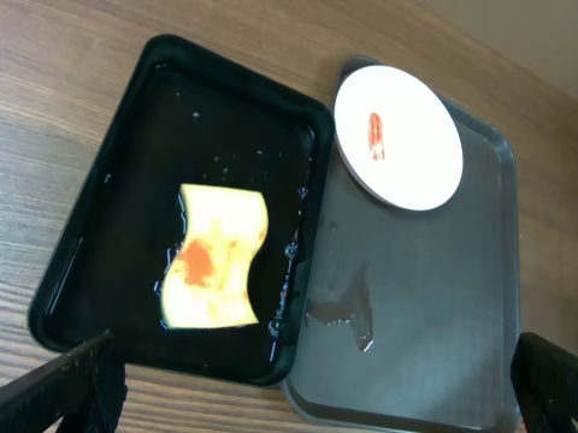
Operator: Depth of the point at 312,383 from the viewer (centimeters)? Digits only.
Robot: 34.9
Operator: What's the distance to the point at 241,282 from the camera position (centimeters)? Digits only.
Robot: 31.9
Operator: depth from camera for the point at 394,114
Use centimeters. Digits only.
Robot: 47.3
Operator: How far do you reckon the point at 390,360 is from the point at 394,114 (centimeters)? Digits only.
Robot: 28.6
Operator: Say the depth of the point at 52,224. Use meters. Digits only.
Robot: 0.309
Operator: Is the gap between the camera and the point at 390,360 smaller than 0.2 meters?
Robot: no
